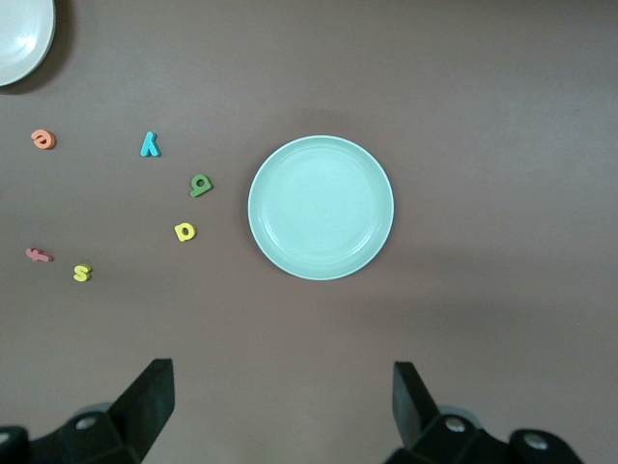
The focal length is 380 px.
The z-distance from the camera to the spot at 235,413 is 60 cm.
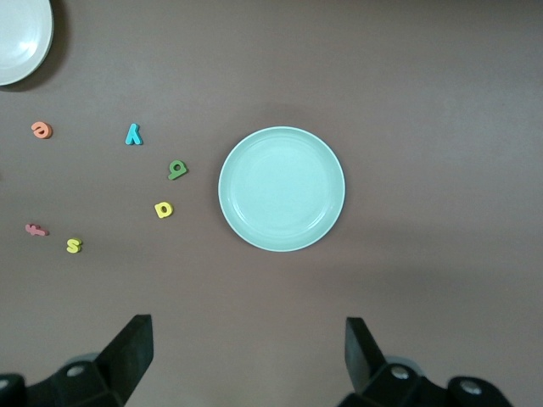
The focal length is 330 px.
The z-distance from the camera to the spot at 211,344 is 59 cm.
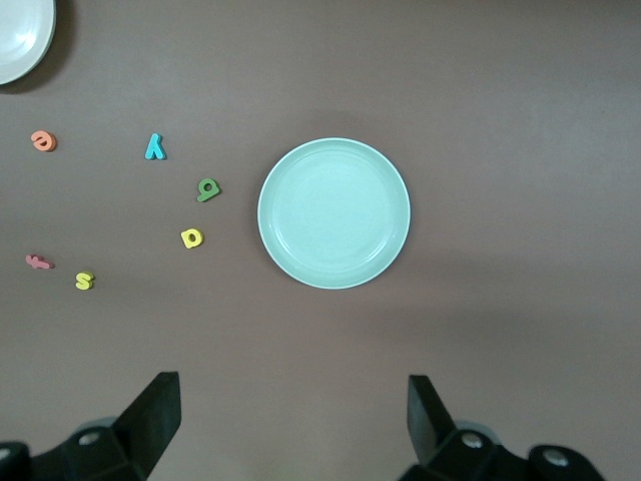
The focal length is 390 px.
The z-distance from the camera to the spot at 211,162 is 52 cm.
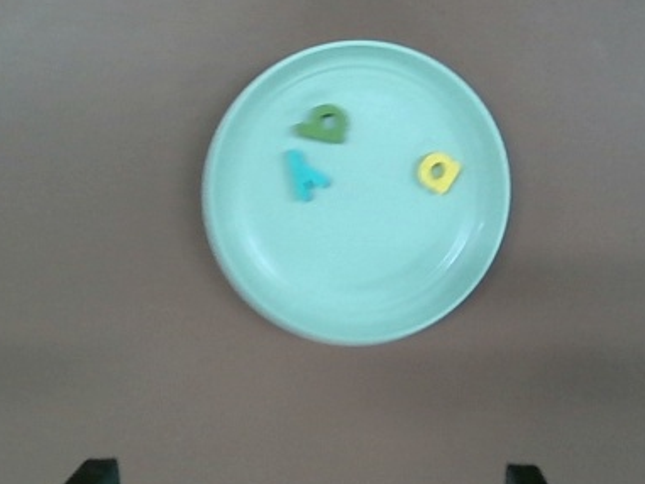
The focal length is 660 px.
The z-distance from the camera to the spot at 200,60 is 44 cm.
